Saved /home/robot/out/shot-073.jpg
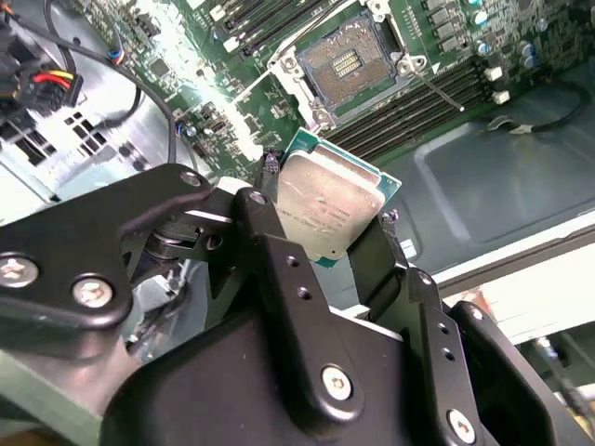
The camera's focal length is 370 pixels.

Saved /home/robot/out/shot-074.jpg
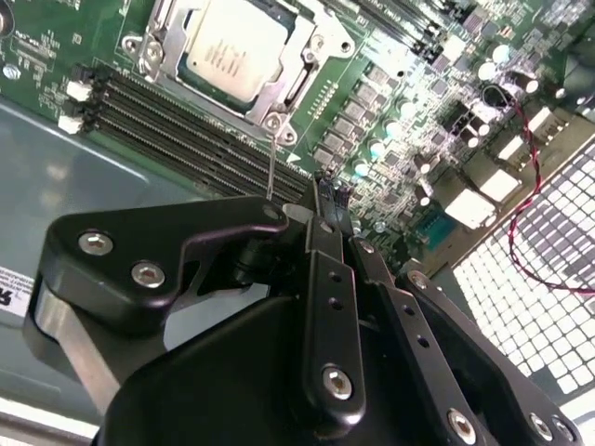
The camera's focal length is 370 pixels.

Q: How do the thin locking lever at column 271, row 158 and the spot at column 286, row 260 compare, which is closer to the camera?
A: the spot at column 286, row 260
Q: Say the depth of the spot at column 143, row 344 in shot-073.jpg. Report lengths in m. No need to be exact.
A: about 0.29 m
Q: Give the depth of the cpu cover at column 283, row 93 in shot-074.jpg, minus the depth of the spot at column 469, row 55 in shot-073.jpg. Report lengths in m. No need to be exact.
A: -0.08 m
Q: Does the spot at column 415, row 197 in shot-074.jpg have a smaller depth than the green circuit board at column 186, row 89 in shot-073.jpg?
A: yes
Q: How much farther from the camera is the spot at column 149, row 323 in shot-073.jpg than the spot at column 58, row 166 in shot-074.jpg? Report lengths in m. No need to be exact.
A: 0.12 m
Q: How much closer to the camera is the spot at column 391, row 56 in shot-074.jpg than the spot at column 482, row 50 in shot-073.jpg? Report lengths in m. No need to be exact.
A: 0.07 m
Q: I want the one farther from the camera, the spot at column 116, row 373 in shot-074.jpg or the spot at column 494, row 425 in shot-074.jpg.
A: the spot at column 494, row 425 in shot-074.jpg
